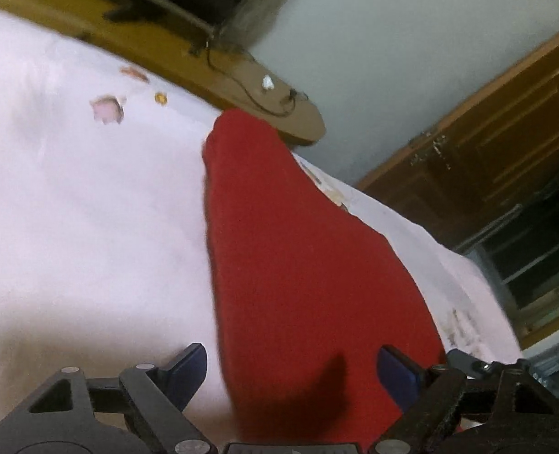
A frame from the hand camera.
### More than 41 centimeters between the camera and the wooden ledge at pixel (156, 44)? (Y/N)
Y

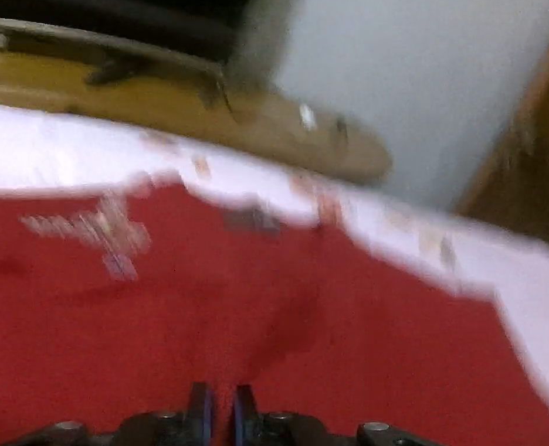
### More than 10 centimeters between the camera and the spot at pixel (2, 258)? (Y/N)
Y

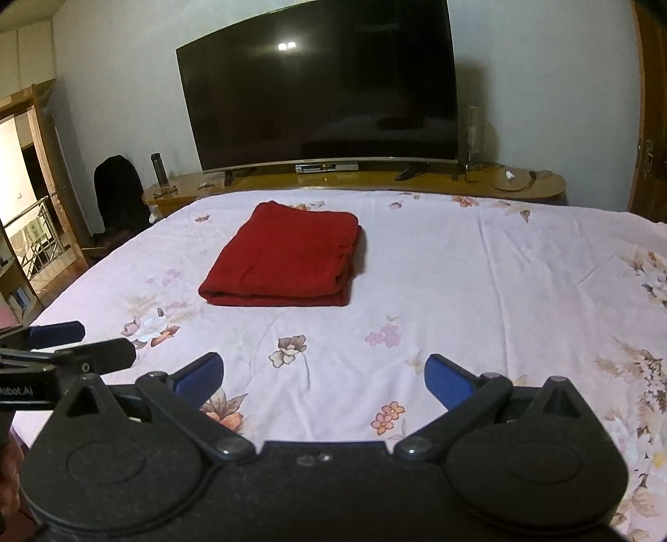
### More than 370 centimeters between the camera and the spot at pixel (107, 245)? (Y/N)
N

